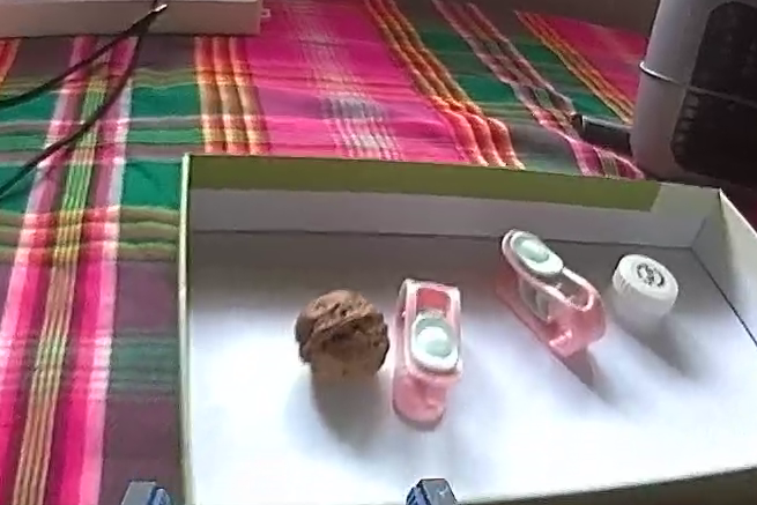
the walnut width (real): 1.1 inches
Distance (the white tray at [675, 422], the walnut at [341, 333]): 5.0 inches
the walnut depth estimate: 8.2 inches
